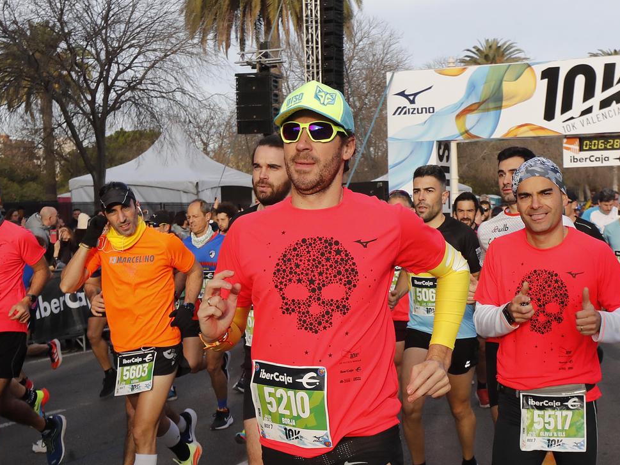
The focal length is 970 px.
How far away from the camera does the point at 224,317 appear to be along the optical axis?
11.0ft

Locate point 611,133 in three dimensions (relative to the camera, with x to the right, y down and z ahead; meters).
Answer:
(6.86, -2.24, 21.95)

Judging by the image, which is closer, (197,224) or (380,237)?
(380,237)

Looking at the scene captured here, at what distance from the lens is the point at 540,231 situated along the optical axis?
4528mm

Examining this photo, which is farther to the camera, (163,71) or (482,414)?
(163,71)

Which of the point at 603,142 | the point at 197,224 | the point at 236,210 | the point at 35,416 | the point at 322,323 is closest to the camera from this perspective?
the point at 322,323

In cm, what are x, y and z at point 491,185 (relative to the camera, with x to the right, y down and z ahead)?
(1012, -263, 5392)

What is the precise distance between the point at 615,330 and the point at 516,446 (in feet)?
2.23

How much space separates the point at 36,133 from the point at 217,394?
18.5m

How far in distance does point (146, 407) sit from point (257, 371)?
2766mm

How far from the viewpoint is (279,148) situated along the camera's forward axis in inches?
208

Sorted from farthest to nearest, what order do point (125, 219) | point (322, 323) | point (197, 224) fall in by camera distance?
1. point (197, 224)
2. point (125, 219)
3. point (322, 323)

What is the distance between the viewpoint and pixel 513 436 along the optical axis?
4313 mm

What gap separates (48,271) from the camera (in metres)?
7.73

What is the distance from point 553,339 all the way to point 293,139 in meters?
1.77

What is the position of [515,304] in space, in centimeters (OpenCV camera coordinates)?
(89, 31, 419)

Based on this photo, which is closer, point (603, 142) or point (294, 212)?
point (294, 212)

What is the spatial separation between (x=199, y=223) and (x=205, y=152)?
76.5ft

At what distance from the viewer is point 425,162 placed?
23.9 m

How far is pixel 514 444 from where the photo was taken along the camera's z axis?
4.29 m

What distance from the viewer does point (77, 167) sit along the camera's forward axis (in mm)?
37387

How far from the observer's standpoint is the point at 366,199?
3.51 m

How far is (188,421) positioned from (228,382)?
3920 millimetres
